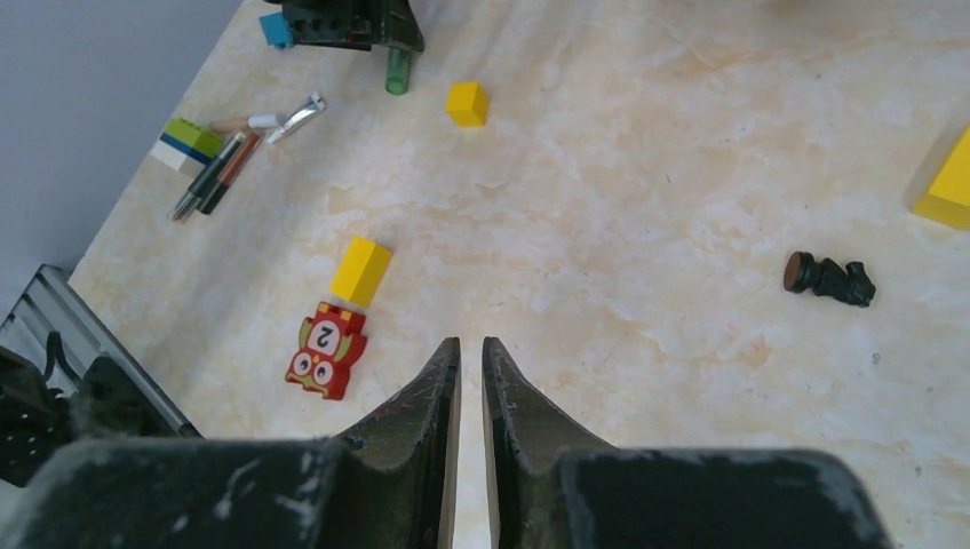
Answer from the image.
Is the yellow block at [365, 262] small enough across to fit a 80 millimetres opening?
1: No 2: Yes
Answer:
2
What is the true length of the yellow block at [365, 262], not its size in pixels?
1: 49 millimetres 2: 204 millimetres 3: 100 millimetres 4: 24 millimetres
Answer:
1
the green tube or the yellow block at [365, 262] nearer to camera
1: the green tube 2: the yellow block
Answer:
2
